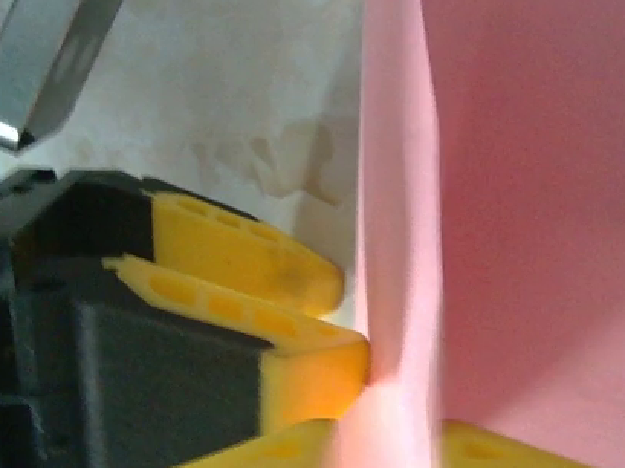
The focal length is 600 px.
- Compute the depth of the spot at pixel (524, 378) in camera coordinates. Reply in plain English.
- Depth: 0.146 m.
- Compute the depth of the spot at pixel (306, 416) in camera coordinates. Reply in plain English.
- Depth: 0.131 m.
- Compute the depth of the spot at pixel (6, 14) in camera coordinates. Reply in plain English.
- Depth: 0.114 m.
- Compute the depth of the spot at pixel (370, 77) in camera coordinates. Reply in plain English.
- Depth: 0.177 m.
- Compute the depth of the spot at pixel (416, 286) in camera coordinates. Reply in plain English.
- Depth: 0.155 m.
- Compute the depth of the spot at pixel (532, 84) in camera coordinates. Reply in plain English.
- Depth: 0.137 m.
